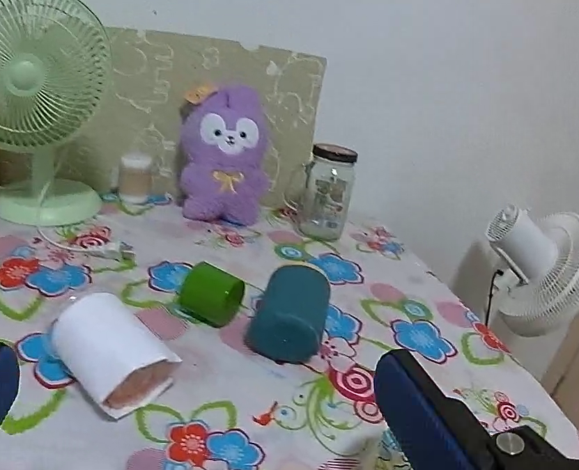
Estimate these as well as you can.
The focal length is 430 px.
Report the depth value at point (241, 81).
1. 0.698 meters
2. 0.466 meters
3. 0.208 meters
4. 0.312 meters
1.
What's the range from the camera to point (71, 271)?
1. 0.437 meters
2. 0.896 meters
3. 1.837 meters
1.
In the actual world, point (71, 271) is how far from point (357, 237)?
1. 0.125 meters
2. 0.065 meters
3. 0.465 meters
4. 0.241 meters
3.
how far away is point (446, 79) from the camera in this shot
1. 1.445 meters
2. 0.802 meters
2.
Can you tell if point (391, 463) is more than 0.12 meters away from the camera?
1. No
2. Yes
2.
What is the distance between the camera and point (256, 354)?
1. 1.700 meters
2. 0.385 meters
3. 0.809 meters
2.
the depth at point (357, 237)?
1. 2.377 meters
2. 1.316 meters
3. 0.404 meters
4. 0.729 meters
4.
